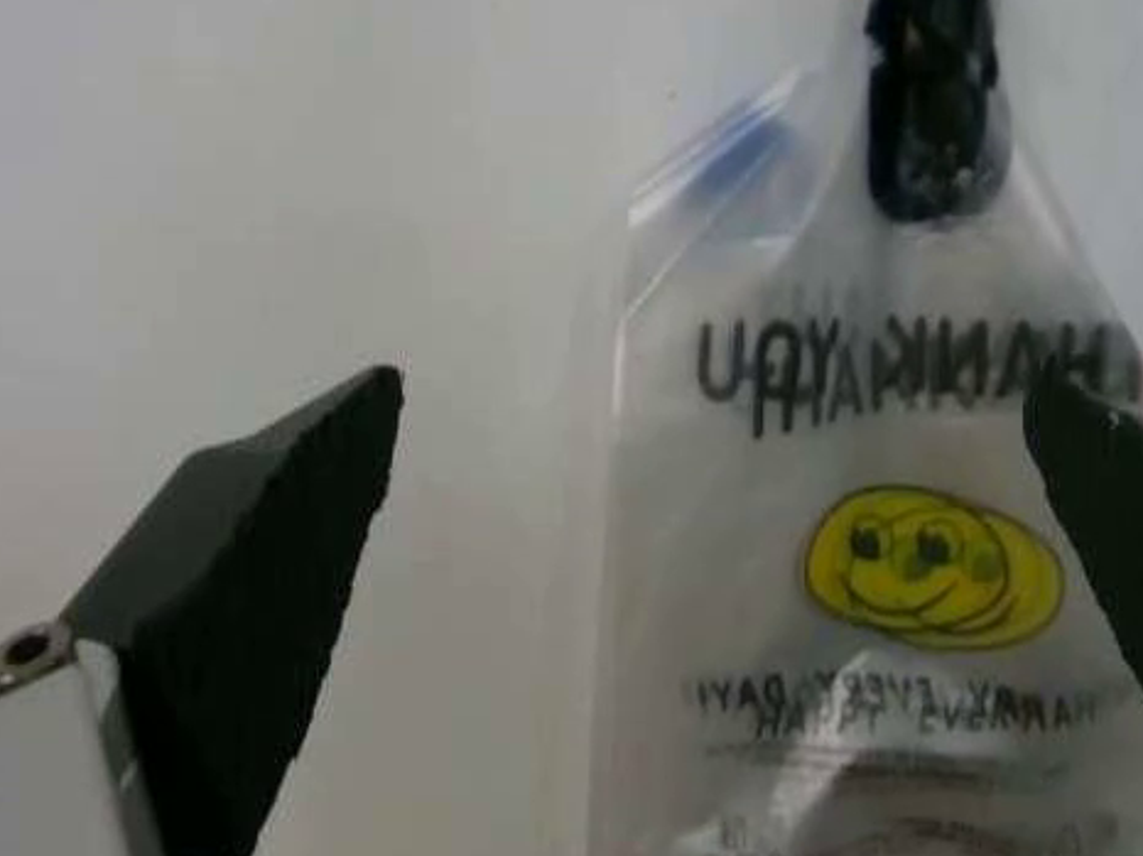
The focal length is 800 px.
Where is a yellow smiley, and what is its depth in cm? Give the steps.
Location: (938, 572)
Opposite edges: (818, 529), (1053, 614)
Size in pixels = √((1053 − 818)² + (614 − 529)²) = 250 px
Physical size ≈ 12.5 cm
Distance from the camera = focal length × physical size / size in pixels = 800 × 12.5 / 250 = 40.0 cm
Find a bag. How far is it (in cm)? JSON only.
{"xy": [874, 710], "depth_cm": 42.9}
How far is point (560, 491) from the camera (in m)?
0.43
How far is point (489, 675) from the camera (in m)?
0.44
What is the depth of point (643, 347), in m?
0.38
